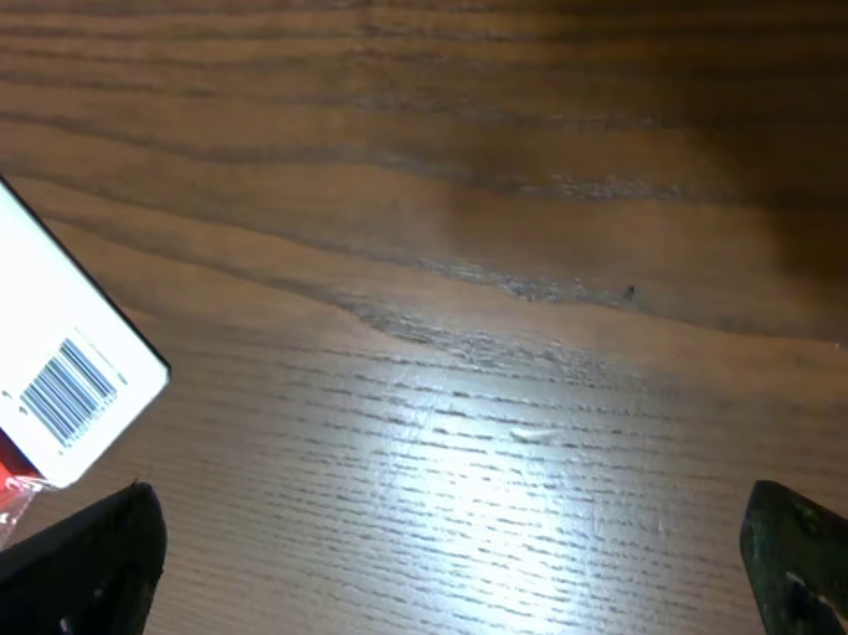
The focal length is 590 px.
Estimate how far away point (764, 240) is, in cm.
13.2
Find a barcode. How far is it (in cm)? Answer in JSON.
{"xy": [71, 394], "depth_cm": 19.7}
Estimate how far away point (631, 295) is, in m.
0.143
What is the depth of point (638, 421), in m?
0.150
